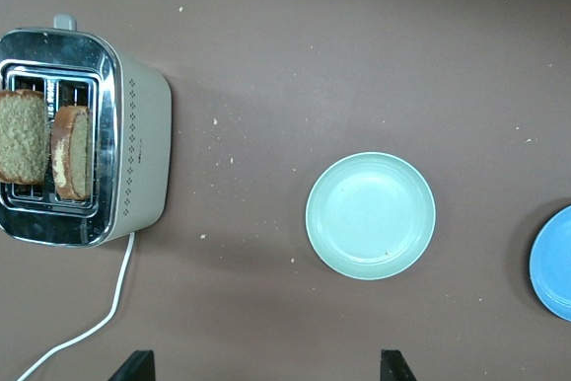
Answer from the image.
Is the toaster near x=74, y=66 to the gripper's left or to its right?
Left.
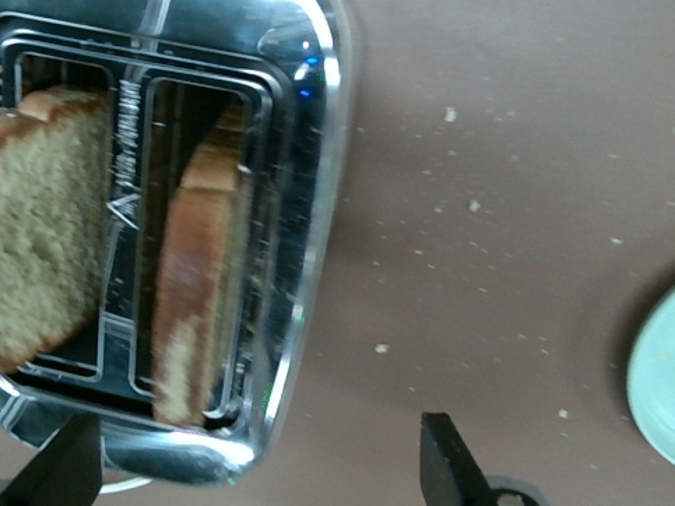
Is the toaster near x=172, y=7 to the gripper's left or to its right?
Left.
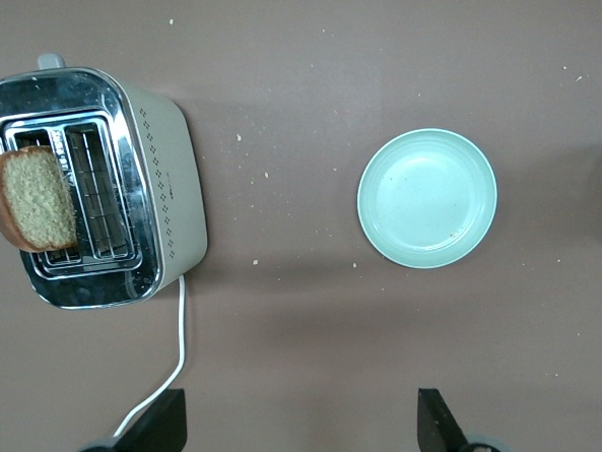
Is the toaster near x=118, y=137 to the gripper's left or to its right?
Left.
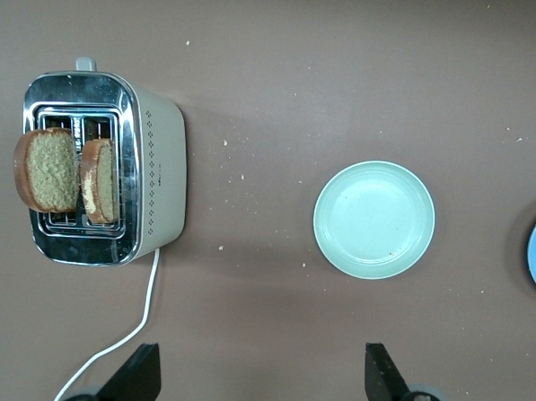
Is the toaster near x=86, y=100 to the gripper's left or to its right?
Left.
